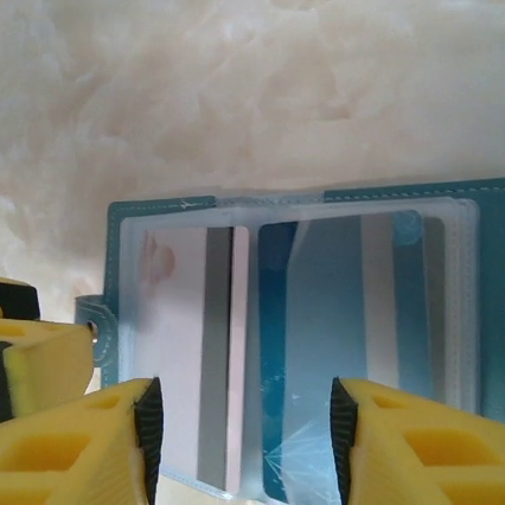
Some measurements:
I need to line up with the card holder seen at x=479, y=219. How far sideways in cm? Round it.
right by 6 cm

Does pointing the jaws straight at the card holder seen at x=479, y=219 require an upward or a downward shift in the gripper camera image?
up

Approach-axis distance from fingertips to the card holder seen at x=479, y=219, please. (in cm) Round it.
4 cm

